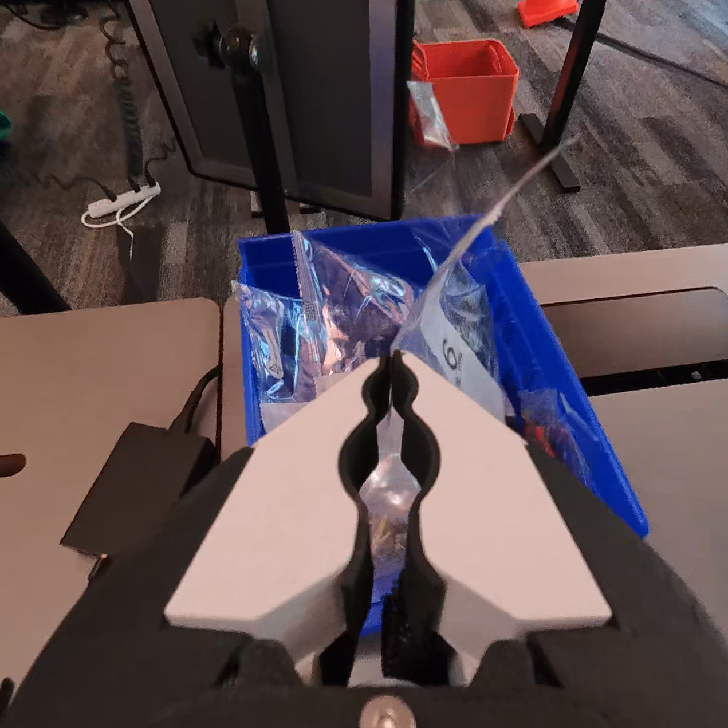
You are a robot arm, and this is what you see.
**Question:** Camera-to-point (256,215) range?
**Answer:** Somewhere near 1792 mm.

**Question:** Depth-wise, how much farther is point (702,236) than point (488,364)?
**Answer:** by 1357 mm

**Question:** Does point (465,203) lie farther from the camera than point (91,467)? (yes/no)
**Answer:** yes

